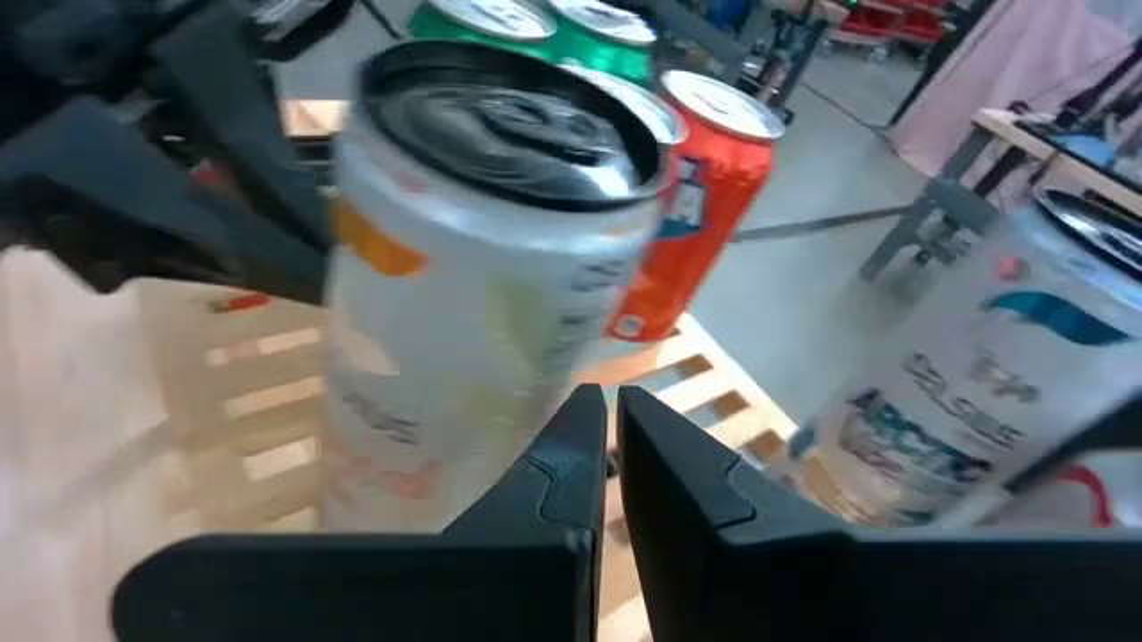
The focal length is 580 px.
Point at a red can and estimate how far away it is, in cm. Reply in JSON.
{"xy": [723, 157], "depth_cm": 23.0}
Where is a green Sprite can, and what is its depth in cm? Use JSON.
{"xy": [604, 38], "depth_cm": 26.2}
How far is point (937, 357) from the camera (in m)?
0.176
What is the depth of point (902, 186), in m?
3.746
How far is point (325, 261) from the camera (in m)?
0.147
